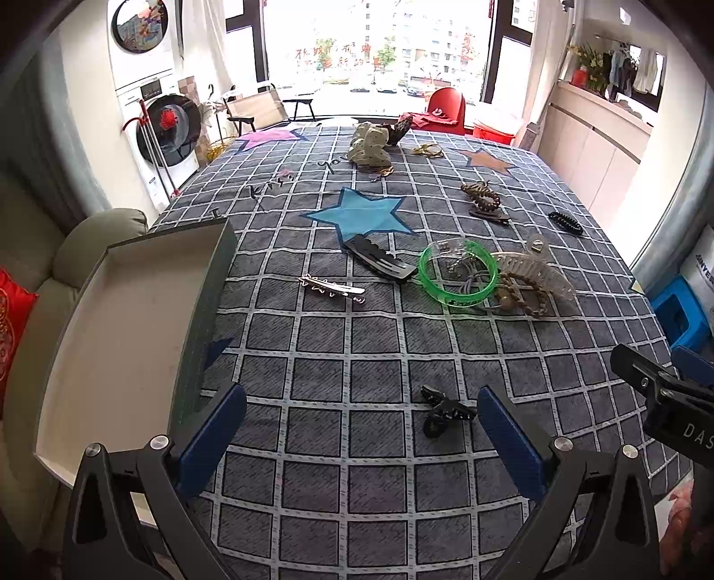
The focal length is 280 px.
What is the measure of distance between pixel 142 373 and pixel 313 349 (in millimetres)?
161

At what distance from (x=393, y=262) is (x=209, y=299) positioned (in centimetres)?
17.3

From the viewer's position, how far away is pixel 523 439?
6.7 cm

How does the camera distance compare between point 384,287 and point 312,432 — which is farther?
point 384,287

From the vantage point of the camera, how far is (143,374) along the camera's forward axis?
18.1 centimetres

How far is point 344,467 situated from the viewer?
15.6 centimetres

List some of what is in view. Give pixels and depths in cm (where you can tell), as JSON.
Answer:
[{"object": "open tray", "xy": [111, 330]}, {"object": "dotted scrunchie", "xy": [370, 145], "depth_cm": 37.8}, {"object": "green bangle", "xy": [458, 277]}, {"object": "silver barrette", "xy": [331, 287], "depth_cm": 23.8}, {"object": "black clip", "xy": [379, 263], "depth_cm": 26.1}, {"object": "sofa", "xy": [48, 249]}]

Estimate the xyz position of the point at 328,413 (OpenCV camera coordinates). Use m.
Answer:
(-0.021, 0.075, 0.179)

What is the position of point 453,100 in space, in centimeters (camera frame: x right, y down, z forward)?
(60.8, -133.3, 134.8)

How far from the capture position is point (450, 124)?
1.38 m

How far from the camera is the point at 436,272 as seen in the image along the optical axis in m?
0.26

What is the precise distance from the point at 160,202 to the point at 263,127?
2.554 ft

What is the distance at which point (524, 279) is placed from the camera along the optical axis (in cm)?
24.6

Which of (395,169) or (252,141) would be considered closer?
(395,169)

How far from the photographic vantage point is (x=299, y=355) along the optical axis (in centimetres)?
20.6

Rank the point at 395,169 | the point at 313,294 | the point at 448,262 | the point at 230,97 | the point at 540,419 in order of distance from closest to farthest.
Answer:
the point at 540,419, the point at 313,294, the point at 448,262, the point at 395,169, the point at 230,97

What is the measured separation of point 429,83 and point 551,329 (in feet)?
7.25

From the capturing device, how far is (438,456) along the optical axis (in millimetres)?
159
